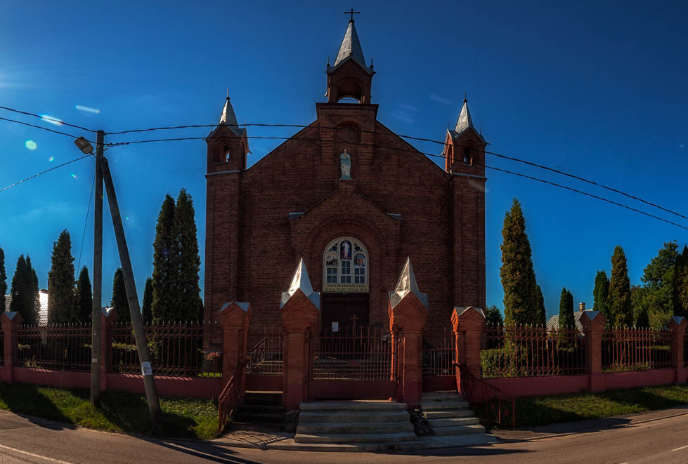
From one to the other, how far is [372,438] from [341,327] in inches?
393

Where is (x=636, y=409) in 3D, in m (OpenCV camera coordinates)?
(7.94, 4.83, 14.30)

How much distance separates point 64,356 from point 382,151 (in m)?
13.6

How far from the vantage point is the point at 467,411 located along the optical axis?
12.3 meters

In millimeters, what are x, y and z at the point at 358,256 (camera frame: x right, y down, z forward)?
(565, 966, 21148)

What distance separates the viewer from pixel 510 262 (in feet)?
66.4

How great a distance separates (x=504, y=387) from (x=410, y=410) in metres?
3.13

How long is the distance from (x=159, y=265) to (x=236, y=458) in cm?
1156

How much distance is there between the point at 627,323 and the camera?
85.8ft

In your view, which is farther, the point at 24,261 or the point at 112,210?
the point at 24,261

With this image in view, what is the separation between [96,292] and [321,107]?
41.0 ft

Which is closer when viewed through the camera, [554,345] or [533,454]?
[533,454]

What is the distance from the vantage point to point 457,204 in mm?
21775

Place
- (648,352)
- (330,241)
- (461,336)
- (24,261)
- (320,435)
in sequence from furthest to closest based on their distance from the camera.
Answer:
(24,261) > (330,241) > (648,352) > (461,336) > (320,435)

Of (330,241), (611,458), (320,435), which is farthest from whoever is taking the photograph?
(330,241)

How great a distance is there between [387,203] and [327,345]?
6302 millimetres

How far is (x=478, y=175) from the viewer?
22361 millimetres

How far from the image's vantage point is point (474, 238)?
2175cm

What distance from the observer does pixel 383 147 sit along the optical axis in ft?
72.4

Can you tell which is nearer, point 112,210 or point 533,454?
point 533,454

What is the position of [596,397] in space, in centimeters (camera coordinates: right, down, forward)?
(699, 459, 1462)

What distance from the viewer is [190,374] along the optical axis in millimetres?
13754

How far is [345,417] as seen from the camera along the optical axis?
441 inches
